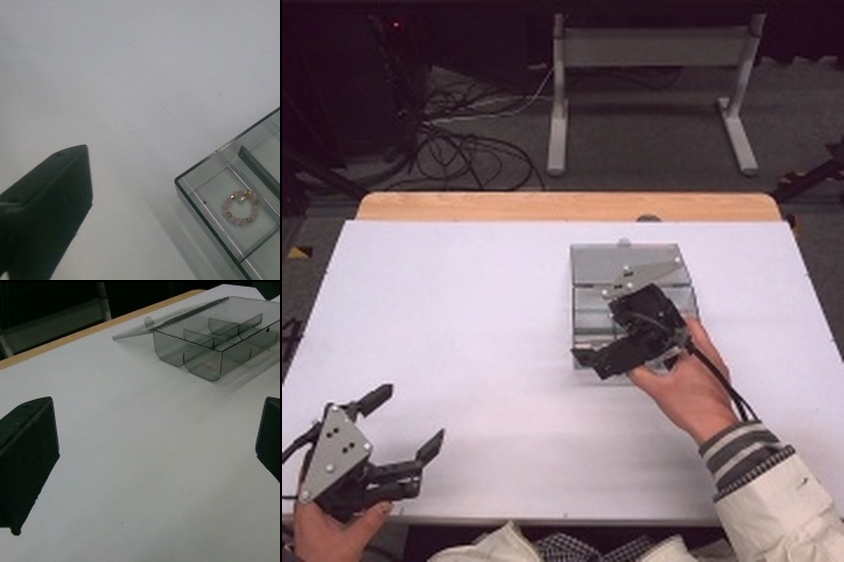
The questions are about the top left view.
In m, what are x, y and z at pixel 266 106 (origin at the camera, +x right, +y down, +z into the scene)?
(0.121, -0.032, 0.229)

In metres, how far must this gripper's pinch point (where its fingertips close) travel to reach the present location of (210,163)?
0.069

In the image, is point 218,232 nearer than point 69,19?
Yes

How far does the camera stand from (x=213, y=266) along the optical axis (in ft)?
0.566

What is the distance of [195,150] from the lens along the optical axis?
21.8 centimetres

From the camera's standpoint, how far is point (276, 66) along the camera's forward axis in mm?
251

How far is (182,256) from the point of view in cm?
17.9

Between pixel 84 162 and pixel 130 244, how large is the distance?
12.2 cm

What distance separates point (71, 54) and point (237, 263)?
0.883 feet

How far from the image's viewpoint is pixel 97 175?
8.70 inches

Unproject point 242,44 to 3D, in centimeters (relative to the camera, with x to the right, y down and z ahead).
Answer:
(11.5, -10.8, 27.3)

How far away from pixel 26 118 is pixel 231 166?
0.655 ft

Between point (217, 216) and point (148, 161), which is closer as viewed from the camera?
point (217, 216)

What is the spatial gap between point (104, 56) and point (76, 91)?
0.054 m

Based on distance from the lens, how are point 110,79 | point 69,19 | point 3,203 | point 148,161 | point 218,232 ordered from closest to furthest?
1. point 3,203
2. point 218,232
3. point 148,161
4. point 110,79
5. point 69,19

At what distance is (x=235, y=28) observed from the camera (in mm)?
287

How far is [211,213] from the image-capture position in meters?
0.188

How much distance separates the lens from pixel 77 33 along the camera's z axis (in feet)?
1.045

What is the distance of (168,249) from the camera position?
0.602 feet

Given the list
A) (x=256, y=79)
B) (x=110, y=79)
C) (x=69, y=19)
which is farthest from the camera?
(x=69, y=19)

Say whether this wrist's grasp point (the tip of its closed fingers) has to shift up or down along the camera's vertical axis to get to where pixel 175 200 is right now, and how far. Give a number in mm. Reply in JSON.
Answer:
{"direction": "down", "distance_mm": 41}

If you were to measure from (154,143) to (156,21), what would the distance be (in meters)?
0.170

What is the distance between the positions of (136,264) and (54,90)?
0.189 metres

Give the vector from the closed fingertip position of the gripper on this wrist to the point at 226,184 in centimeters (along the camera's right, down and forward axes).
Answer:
(4.6, 3.0, 8.6)

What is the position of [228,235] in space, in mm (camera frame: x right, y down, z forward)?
(65, 70, 179)

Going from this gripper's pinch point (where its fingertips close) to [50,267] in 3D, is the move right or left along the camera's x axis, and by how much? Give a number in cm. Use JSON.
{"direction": "left", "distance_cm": 4.7}

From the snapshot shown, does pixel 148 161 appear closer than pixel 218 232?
No
